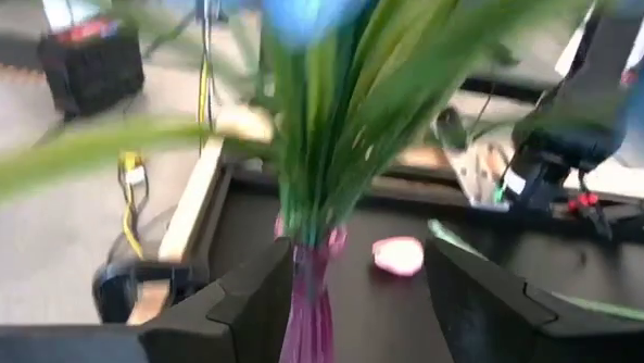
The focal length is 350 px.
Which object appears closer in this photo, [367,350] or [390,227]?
[367,350]

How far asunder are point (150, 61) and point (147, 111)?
2.213 ft

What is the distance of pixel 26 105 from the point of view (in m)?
1.868

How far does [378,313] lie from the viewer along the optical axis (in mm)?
294

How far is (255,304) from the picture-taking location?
0.219ft

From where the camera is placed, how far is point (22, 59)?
2.208 m

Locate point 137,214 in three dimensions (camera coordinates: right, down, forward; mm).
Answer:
(-742, 134, 1420)

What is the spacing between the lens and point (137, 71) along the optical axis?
2.075m

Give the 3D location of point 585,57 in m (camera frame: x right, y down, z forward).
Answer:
(0.273, -0.128, 0.357)

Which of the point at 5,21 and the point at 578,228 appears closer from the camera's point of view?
the point at 578,228

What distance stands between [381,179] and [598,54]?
25.7 cm

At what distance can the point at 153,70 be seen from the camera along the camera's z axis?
7.823ft

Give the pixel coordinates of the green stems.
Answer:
[337,154]

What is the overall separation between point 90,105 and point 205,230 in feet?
6.331

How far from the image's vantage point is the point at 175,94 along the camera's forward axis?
219.8cm

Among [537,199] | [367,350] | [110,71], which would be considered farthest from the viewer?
[110,71]

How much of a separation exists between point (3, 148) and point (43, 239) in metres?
0.650

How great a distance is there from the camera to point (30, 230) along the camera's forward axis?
1290mm
